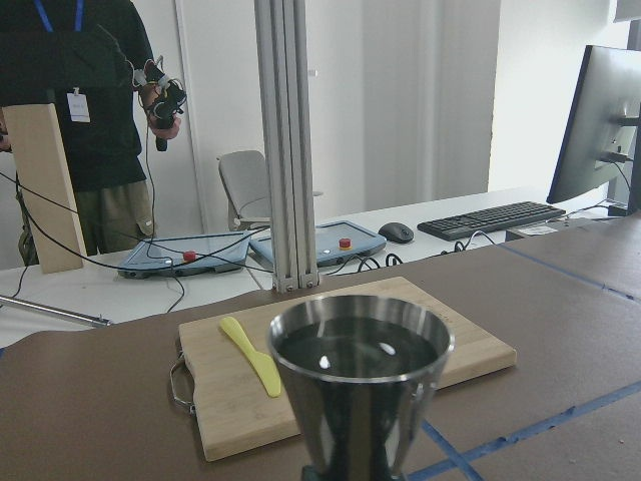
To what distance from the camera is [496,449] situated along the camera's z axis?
1.276 feet

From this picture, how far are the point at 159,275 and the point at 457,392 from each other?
794 millimetres

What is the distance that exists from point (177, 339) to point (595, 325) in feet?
1.706

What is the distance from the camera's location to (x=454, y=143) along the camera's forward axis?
2531 millimetres

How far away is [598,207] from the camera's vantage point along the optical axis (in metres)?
1.388

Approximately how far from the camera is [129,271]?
1.071 metres

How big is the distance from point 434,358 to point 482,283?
0.573 m

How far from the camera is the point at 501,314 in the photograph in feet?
2.009

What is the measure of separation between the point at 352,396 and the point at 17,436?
43.0 centimetres

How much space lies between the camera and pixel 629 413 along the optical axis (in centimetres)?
41.9

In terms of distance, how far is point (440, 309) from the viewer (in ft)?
1.949

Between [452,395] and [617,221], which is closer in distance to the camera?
[452,395]

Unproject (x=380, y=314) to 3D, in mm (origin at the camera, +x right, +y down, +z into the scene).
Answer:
(25, 30, 198)

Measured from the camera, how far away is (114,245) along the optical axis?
1.577 m

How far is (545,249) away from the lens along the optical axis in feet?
2.725

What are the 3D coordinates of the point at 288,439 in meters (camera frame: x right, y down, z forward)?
(-0.028, 0.174, 0.412)

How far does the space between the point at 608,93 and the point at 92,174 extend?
4.725 ft

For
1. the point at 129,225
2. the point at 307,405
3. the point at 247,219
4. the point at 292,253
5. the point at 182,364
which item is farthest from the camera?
the point at 247,219

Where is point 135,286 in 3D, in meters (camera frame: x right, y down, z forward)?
(-0.411, 0.095, 1.034)

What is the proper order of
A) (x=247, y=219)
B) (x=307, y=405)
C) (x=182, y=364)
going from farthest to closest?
(x=247, y=219) > (x=182, y=364) > (x=307, y=405)

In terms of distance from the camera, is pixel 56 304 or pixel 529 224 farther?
pixel 529 224

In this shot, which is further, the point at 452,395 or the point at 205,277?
the point at 205,277

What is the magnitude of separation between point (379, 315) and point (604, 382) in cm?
38.8
